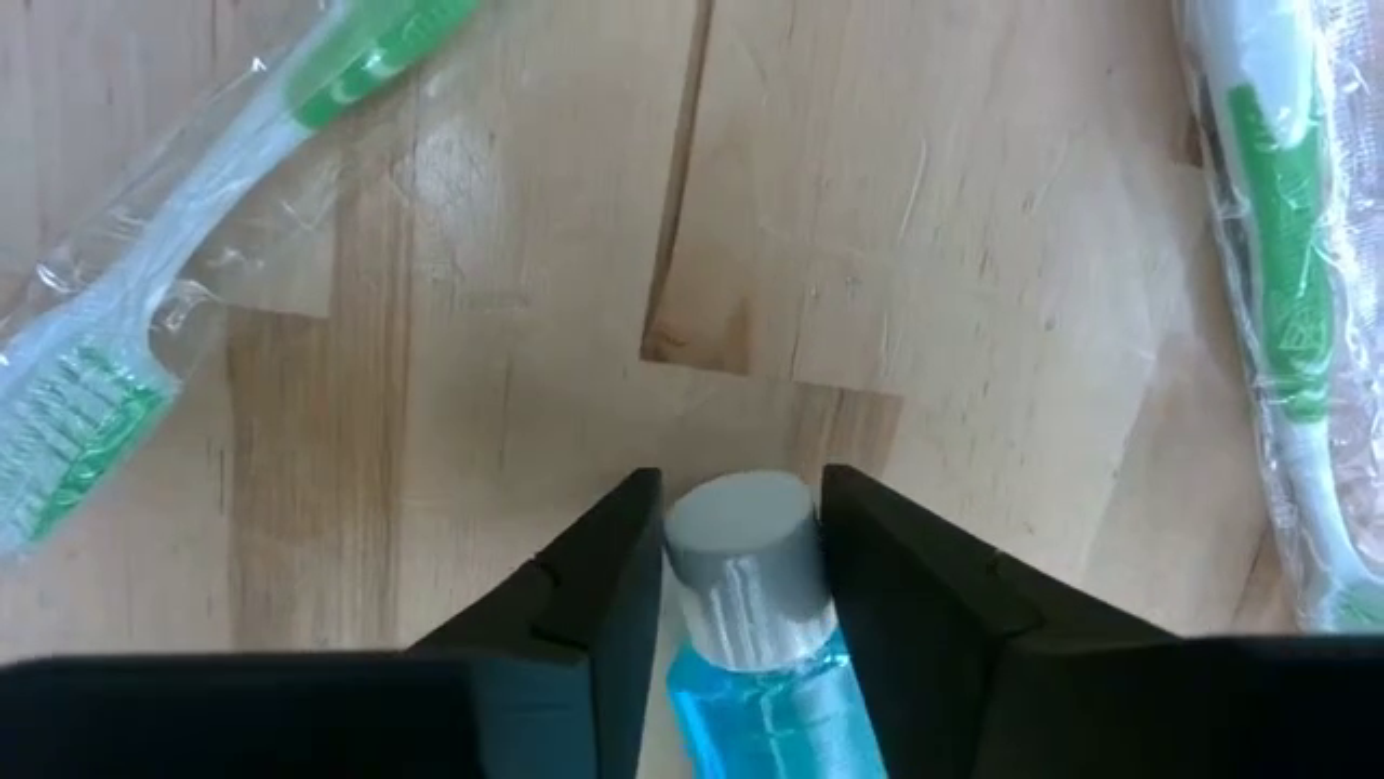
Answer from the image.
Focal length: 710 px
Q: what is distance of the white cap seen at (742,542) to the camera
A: 9.6 centimeters
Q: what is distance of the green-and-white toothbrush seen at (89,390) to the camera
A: 8.7 centimeters
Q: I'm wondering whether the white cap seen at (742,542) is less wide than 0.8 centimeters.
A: no
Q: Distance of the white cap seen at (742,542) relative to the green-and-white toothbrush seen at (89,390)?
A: 8.6 centimeters
